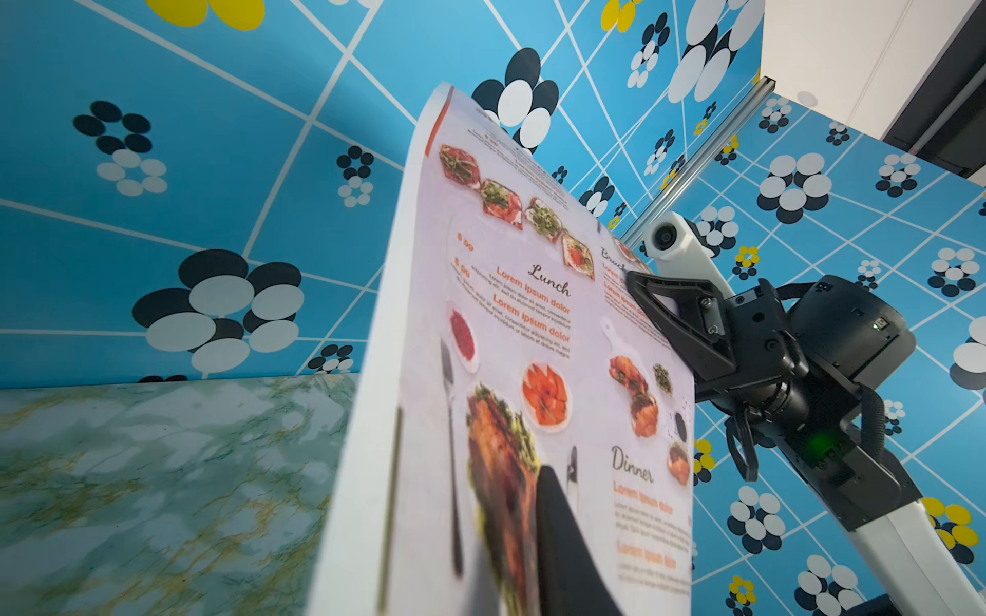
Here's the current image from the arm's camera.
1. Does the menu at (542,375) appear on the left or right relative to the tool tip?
right
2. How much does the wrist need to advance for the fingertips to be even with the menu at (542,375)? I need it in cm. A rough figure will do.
about 4 centimeters
